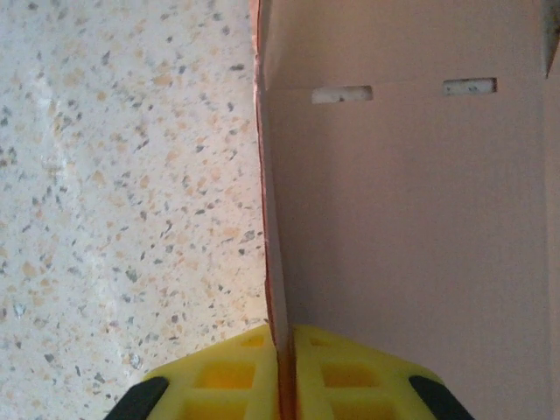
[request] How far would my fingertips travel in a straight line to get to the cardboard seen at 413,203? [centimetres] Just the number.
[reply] 6.2
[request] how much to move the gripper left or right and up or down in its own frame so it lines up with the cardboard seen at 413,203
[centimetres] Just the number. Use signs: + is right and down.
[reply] [4.3, -2.4]
